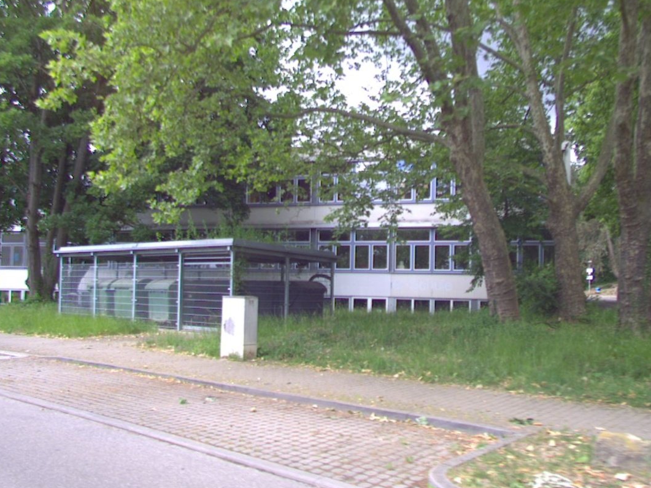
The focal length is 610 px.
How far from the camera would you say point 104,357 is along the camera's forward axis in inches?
471

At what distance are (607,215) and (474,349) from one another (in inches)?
644

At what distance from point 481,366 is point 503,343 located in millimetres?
1683

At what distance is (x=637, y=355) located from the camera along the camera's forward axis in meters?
9.60

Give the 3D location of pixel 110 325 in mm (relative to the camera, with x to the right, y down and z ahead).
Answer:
(-5716, 2116, 16353)

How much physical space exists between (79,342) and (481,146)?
10.8m

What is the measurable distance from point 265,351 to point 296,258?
21.3 ft

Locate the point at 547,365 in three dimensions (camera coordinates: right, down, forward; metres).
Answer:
(3.13, 1.67, 8.49)

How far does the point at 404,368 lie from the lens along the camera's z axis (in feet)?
30.5

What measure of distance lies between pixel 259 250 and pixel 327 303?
139 inches

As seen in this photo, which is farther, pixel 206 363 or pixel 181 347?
pixel 181 347

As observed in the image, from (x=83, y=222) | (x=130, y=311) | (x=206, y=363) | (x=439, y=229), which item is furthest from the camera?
(x=439, y=229)

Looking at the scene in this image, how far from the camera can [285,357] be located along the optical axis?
10703 mm

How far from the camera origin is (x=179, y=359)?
11.4m

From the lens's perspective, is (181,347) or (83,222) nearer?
(181,347)

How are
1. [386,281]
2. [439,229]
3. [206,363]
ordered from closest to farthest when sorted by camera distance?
[206,363]
[439,229]
[386,281]

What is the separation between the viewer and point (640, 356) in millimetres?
8960

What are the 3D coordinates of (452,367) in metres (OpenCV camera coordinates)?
(1.93, 1.82, 9.18)

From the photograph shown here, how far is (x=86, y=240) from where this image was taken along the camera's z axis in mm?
24700

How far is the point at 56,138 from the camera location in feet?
79.9

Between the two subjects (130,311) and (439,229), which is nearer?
(130,311)

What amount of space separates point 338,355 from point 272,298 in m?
6.11

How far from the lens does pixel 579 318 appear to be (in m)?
16.3
